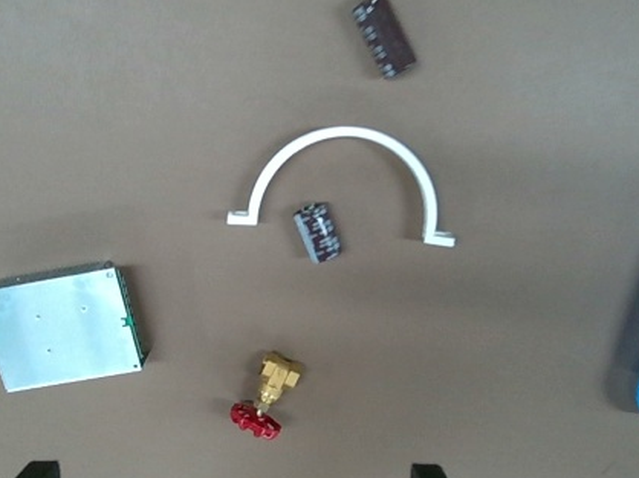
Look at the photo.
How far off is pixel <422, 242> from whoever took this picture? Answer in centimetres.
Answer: 54.9
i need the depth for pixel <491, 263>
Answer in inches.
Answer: 22.0
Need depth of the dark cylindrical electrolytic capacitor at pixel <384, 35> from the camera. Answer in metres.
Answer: 0.481
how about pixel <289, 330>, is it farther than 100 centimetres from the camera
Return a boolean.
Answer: false
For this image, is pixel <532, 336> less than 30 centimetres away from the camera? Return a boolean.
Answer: false
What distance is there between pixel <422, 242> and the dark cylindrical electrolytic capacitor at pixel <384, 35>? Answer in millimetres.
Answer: 182
